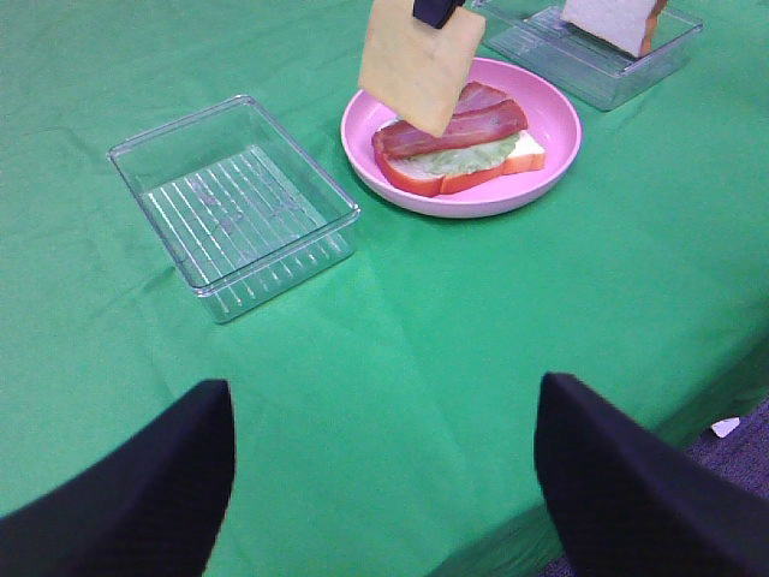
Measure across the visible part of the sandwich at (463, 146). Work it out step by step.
Real size ≈ 13.4 cm
Edge pixels: (391, 184), (524, 115)
Apparent size = sqrt((524 - 391)^2 + (184 - 115)^2) = 150 px
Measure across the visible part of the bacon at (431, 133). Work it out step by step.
Real size ≈ 13.6 cm
Edge pixels: (374, 145), (524, 115)
Apparent size = sqrt((524 - 374)^2 + (145 - 115)^2) = 153 px
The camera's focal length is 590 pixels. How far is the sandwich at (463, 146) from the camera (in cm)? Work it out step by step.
Depth = focal length * real size / apparent size = 590 * 13.4 / 150 = 52.7 cm
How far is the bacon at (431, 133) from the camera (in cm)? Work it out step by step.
Depth = focal length * real size / apparent size = 590 * 13.6 / 153 = 52.4 cm
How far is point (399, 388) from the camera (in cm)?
39.5
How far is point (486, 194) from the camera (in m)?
0.505
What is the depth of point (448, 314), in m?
0.432
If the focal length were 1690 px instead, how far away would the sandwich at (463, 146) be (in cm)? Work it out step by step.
Depth = focal length * real size / apparent size = 1690 * 13.4 / 150 = 151.0 cm
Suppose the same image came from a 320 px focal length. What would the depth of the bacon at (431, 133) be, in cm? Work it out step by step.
Depth = focal length * real size / apparent size = 320 * 13.6 / 153 = 28.4 cm
